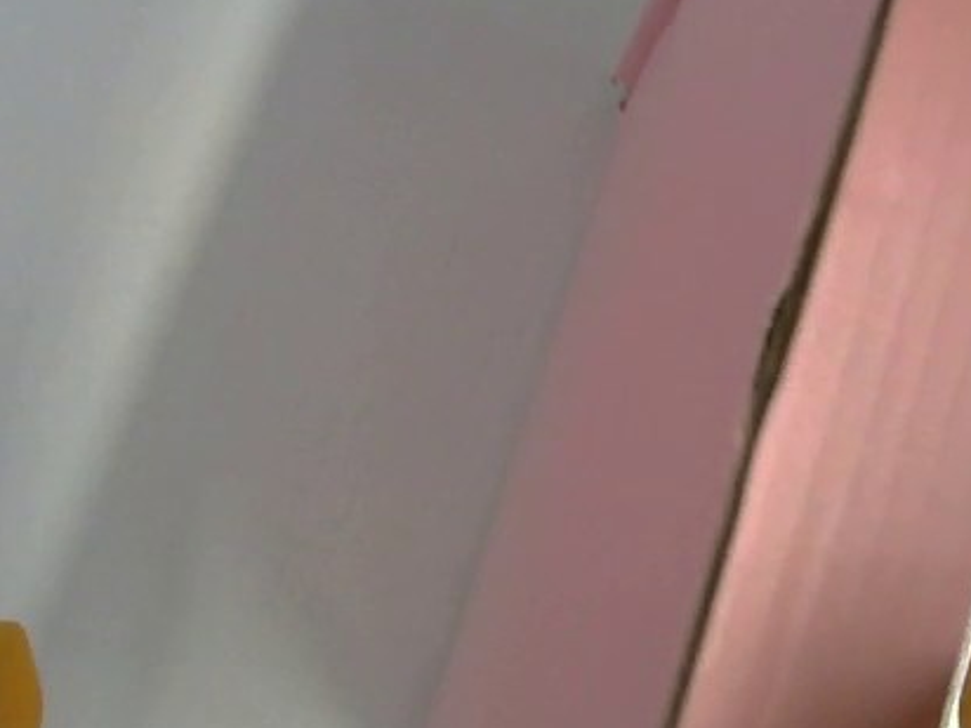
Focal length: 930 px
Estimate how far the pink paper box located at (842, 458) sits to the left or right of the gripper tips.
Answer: That's 28 millimeters to the right.
